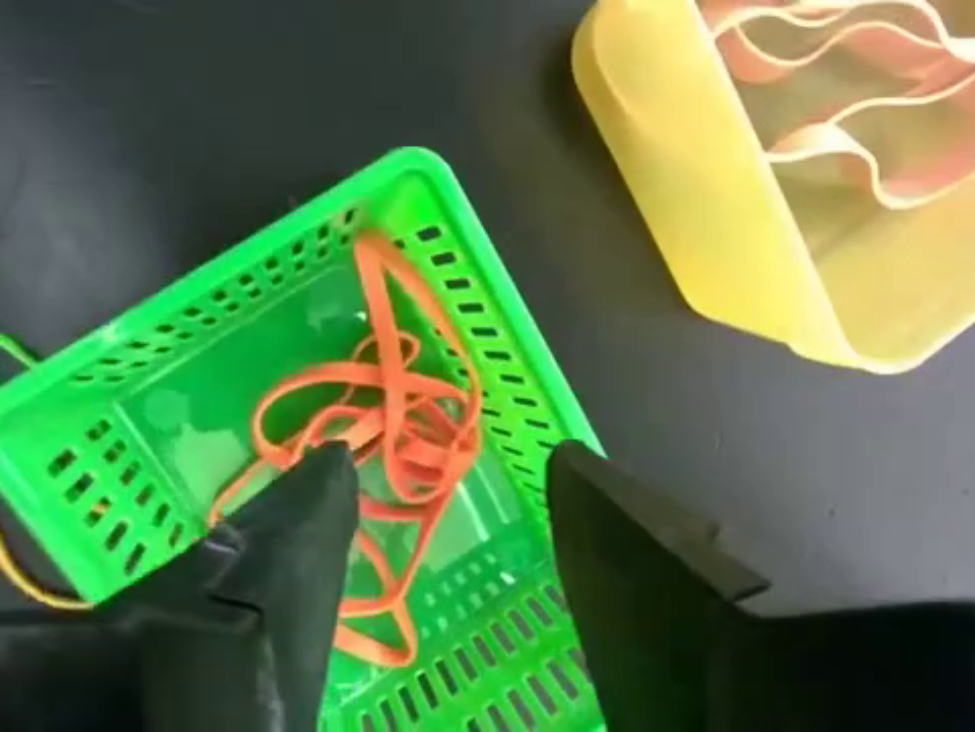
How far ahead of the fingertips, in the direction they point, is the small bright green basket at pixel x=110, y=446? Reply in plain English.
5.8 cm or so.
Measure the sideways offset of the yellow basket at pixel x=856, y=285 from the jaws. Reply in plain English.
Probably 12.7 cm right.
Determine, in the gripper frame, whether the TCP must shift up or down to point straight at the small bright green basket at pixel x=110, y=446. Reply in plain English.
Move the gripper down.
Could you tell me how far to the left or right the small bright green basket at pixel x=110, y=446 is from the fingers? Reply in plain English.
My estimate is 8.6 cm left.
